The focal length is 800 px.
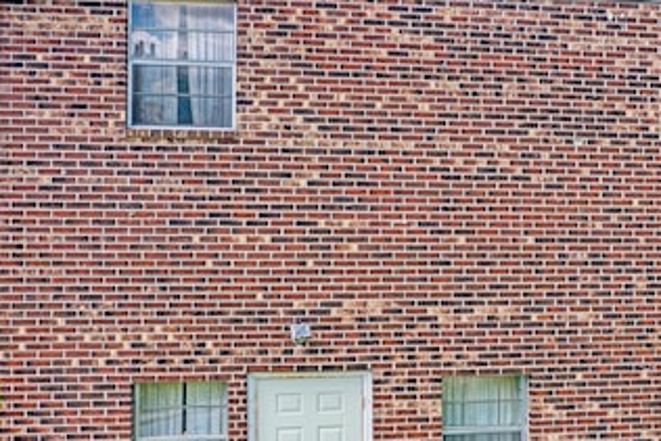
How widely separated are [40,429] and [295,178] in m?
2.98

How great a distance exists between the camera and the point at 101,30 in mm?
6914

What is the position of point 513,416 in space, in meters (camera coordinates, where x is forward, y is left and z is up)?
(7.22, -1.69, -1.82)

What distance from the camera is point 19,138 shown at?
682cm

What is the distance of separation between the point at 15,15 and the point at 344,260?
342 cm

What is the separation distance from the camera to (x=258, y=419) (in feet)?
22.8

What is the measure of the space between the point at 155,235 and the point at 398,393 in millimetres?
2520

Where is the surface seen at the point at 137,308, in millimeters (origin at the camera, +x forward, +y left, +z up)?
(6852, 1626, -746)

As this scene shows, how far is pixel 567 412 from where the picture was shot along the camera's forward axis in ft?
23.5

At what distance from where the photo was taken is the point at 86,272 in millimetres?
6840

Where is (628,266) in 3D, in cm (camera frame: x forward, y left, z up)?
(727, -279, -43)

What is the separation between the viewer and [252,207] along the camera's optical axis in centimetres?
696

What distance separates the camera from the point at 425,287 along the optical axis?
7.09 meters

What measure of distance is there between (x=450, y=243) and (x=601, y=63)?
2207 mm

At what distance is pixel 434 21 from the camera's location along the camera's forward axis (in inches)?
282

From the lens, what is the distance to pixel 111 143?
688 cm

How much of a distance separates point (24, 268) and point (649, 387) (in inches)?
223

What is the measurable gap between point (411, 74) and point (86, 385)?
3.87 metres
